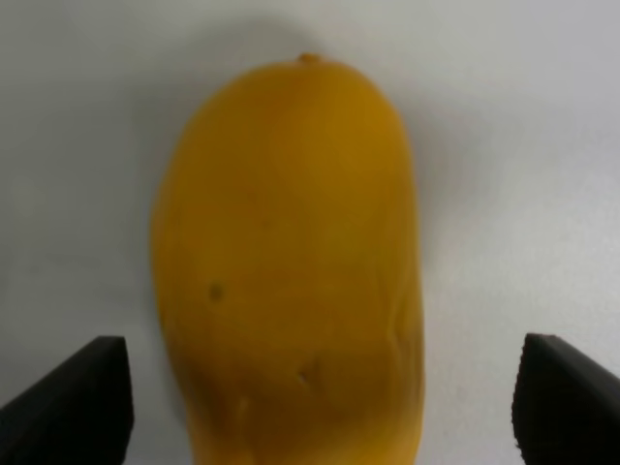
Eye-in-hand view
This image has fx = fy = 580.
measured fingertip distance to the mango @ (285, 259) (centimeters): 2.8
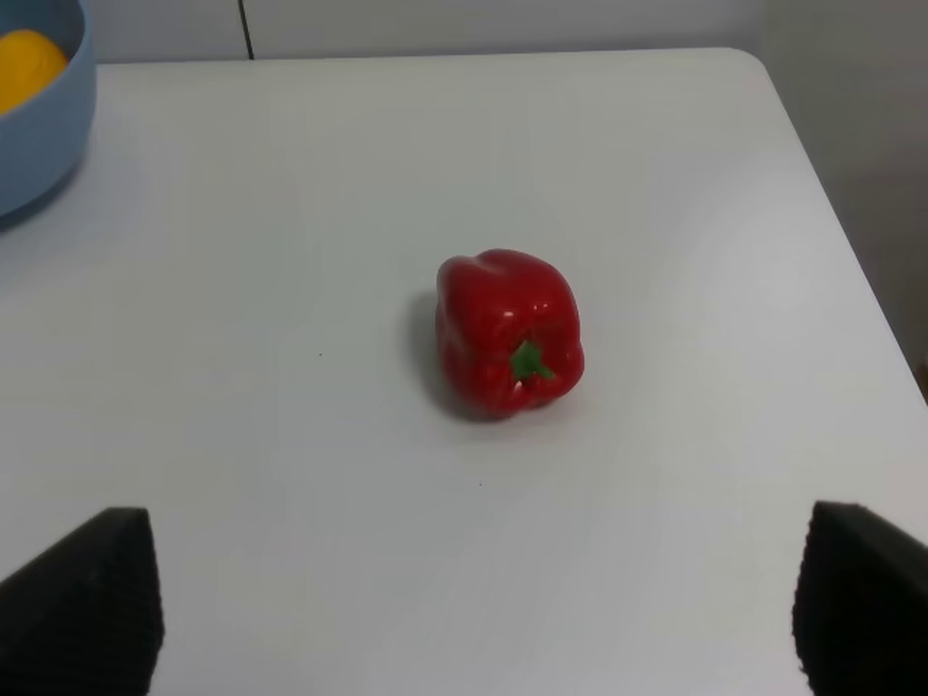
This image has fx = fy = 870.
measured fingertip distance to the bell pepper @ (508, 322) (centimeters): 30.2
